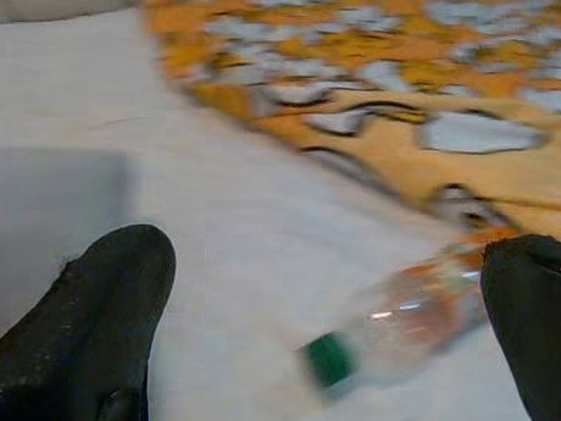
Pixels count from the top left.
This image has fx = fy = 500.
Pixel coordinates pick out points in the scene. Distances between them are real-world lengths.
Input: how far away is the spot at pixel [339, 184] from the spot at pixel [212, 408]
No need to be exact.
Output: Best guess: 263mm.
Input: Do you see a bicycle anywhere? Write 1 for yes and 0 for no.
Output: 0
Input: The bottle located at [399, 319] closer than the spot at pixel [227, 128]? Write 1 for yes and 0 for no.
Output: 1
